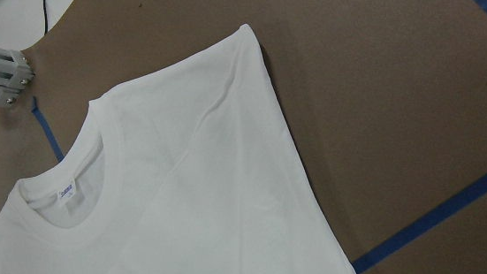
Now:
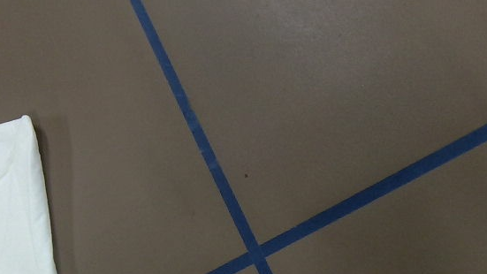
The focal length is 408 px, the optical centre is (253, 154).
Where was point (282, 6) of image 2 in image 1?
out of view
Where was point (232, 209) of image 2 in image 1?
out of view
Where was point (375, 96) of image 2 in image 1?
out of view
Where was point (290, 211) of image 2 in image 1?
out of view
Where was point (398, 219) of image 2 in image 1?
out of view
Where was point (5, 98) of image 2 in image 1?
[208, 21]
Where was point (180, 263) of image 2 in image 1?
[481, 148]
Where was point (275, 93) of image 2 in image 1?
out of view
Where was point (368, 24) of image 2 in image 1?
out of view
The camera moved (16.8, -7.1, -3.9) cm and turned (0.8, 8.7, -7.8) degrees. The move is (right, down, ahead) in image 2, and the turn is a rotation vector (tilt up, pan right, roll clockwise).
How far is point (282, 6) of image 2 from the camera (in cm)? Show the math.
Same point in image 1: out of view, so can't triangulate
Depth by eye ≈ 32.7 cm
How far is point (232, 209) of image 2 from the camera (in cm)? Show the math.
Same point in image 1: out of view, so can't triangulate
Depth by eye ≈ 32.2 cm
